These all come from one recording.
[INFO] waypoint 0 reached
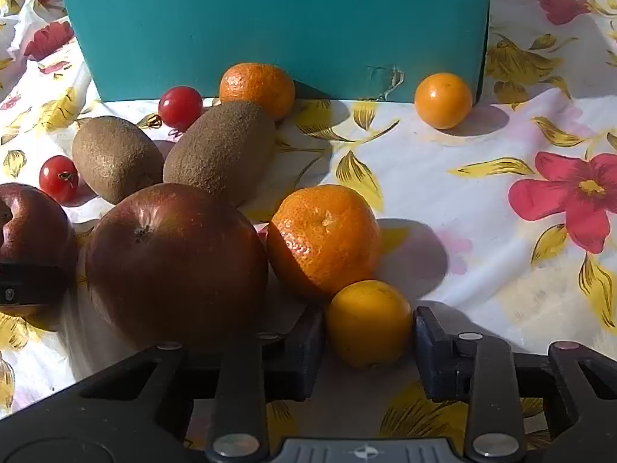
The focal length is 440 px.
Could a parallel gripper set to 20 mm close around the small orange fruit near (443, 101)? no
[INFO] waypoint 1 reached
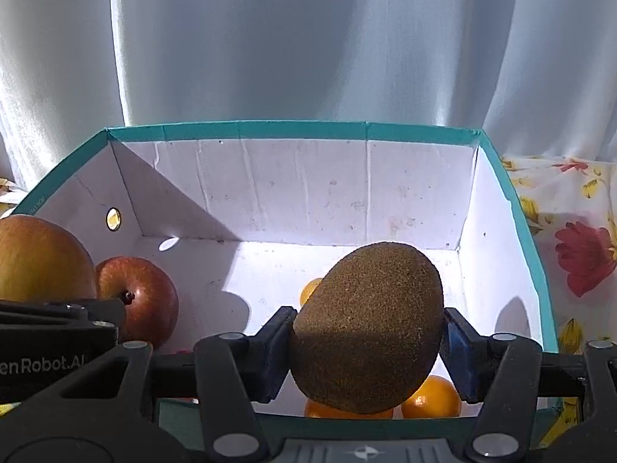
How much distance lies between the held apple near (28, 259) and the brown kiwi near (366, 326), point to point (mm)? About 130 mm, straight-line.
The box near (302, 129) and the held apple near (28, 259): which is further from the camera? The box sits farther back.
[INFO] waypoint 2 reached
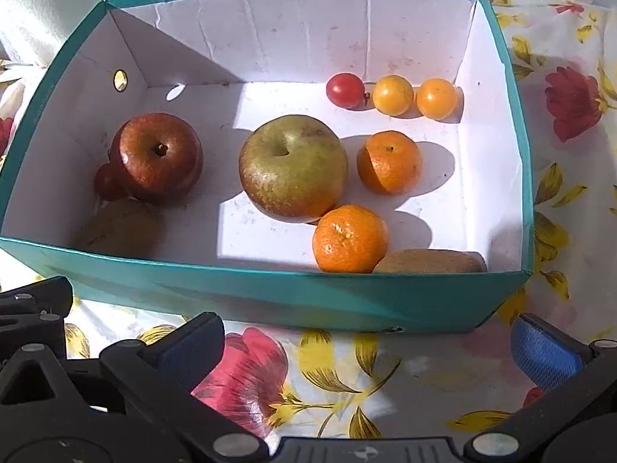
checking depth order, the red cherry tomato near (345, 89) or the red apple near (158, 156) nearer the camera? The closer one is the red apple.
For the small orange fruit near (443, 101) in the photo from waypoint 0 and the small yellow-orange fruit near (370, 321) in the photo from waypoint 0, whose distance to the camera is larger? The more distant is the small orange fruit.
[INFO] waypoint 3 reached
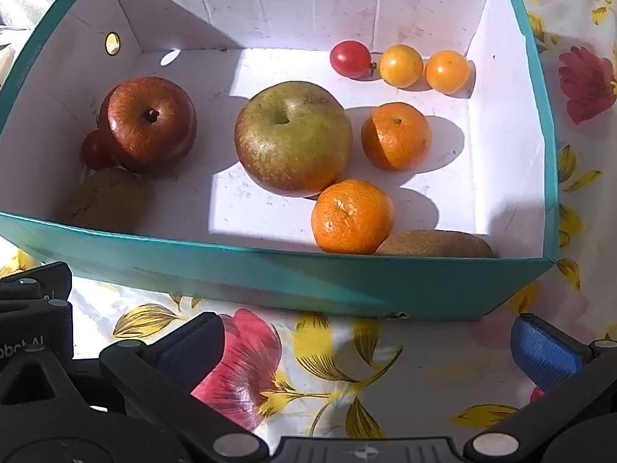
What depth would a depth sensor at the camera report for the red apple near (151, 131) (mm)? 243 mm or so.
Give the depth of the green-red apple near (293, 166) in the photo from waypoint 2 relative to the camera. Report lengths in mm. It's roughly 253 mm from the lens.
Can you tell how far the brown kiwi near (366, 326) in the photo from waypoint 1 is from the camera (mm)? Roughly 115 mm.
